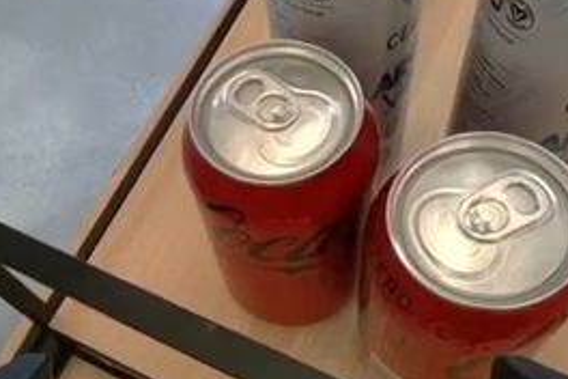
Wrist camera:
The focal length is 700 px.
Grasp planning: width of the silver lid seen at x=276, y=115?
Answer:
approximately 5.3 cm
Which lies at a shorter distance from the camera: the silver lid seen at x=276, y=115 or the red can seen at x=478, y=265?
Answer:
the red can
